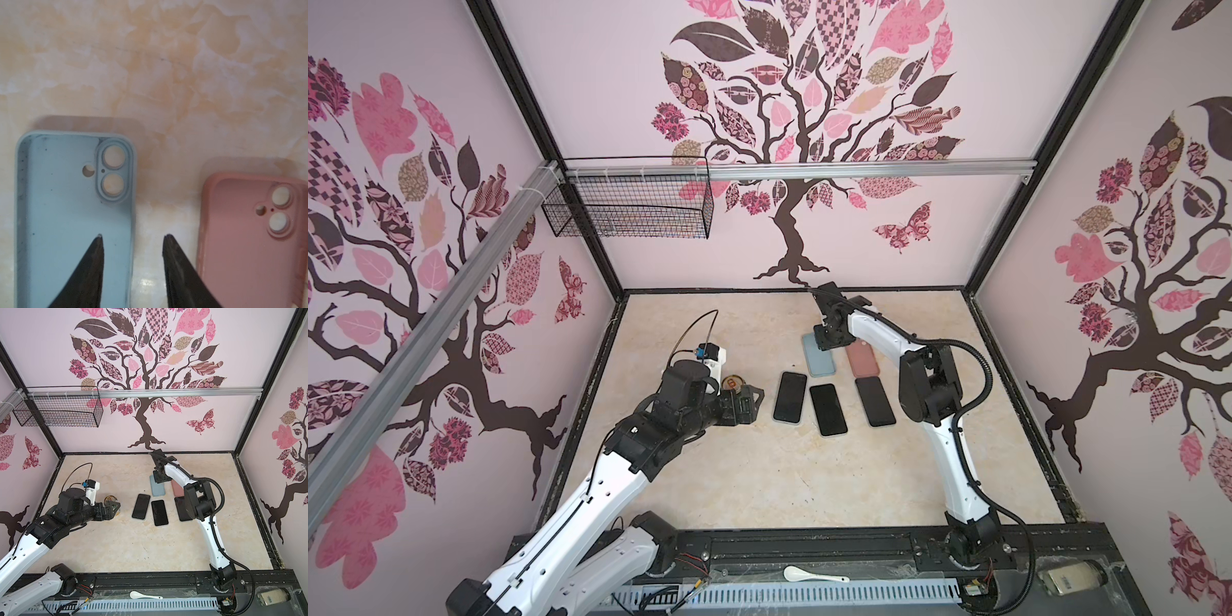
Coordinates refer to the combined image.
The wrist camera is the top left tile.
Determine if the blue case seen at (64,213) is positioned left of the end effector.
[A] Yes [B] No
A
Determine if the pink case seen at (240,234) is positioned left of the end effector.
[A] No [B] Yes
A
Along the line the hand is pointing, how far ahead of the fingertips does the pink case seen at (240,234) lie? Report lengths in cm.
2.2 cm
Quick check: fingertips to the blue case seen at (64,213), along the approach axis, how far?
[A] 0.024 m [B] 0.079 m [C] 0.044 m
A
